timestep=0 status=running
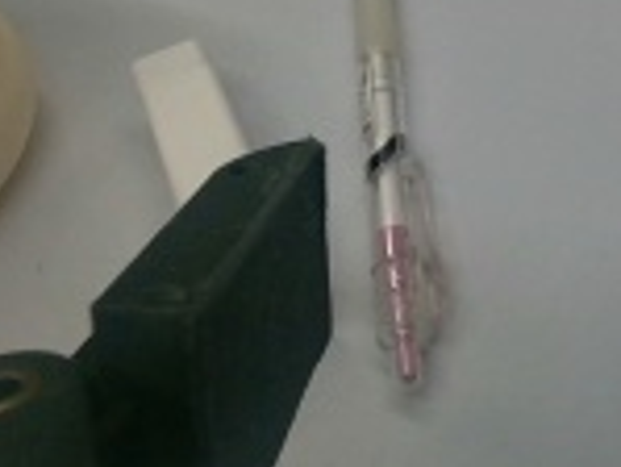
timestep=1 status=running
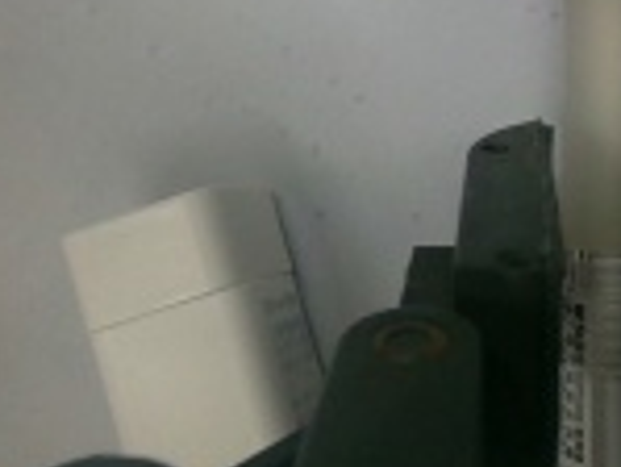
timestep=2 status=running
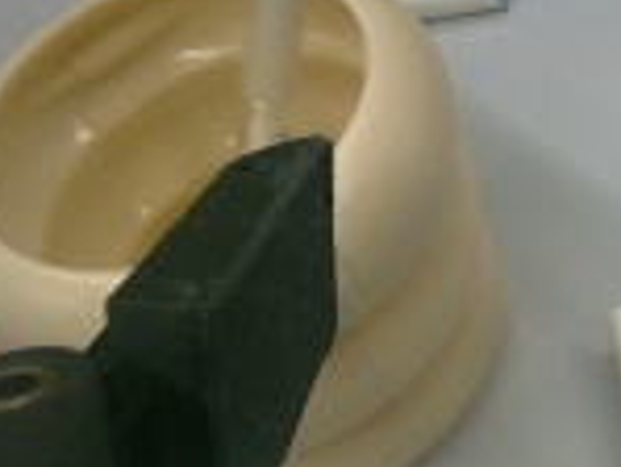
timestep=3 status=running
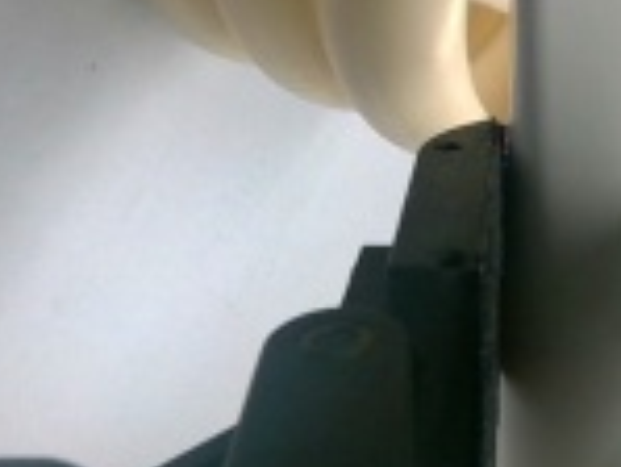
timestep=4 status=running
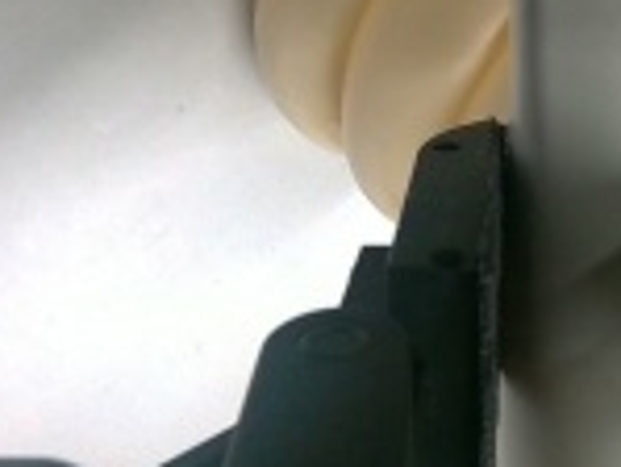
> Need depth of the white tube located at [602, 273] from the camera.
8.4 centimetres.
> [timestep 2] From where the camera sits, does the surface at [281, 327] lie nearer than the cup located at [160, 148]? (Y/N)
Y.
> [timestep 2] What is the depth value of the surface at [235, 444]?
7.6 centimetres.
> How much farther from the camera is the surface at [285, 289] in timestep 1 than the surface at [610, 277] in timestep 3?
3.7 centimetres.
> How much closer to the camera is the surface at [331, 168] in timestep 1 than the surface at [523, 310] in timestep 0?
7.7 centimetres.
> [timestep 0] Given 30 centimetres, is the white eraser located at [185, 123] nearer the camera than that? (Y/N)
Y.
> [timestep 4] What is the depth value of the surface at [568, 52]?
8.6 centimetres.
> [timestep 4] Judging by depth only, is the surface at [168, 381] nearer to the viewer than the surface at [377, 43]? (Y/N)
N.
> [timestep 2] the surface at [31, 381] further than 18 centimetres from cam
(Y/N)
N.
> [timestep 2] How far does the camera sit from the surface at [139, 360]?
7.4 centimetres.
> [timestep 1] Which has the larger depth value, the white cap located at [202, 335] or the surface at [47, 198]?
The surface at [47, 198].
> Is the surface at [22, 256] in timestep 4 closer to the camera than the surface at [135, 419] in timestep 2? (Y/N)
N.
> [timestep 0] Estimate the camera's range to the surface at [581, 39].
23.7 centimetres.
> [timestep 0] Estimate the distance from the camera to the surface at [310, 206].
9.6 centimetres.
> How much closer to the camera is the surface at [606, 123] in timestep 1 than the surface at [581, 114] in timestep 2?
18.9 centimetres.
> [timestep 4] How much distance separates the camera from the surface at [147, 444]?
32.1 centimetres.
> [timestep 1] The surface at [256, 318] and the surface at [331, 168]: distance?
2.2 centimetres.
